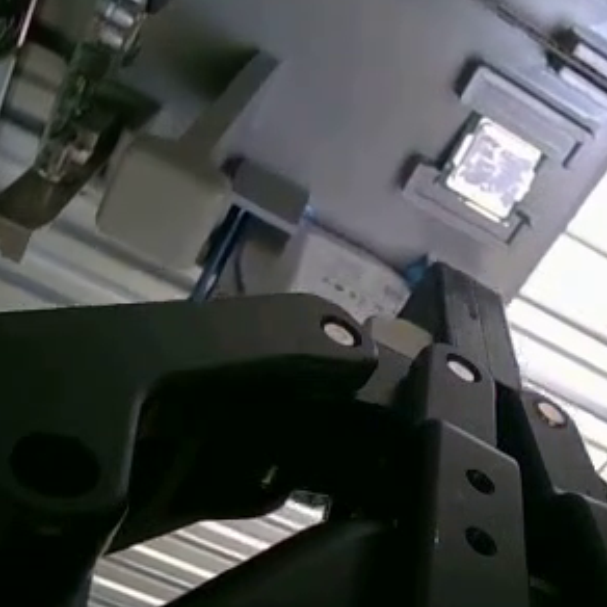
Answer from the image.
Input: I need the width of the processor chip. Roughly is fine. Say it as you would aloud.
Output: four centimetres
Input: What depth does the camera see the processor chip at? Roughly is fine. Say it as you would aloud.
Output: thirty-five centimetres
